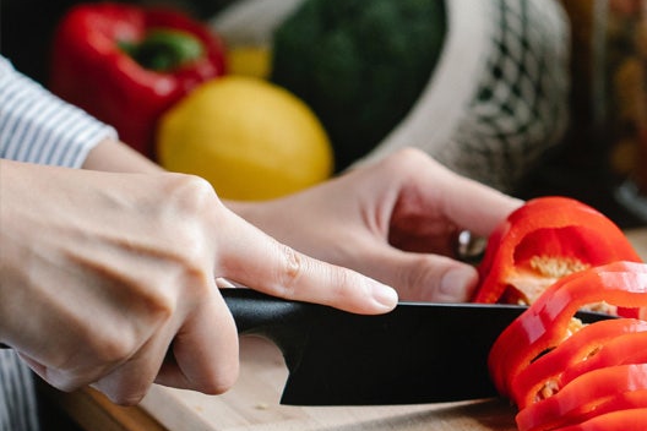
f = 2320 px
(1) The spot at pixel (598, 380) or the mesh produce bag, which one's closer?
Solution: the spot at pixel (598, 380)
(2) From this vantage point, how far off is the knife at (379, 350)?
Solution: 95.0 centimeters
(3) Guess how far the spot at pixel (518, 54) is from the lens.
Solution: 121.0 centimeters
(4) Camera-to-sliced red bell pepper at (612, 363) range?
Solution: 91.8 centimeters
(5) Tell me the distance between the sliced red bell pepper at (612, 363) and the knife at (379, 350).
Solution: 9.8 centimeters
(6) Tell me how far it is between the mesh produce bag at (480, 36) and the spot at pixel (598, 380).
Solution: 32.8 centimeters
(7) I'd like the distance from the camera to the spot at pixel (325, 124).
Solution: 123.7 centimeters
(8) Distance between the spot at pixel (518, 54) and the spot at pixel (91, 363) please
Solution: 40.6 centimeters
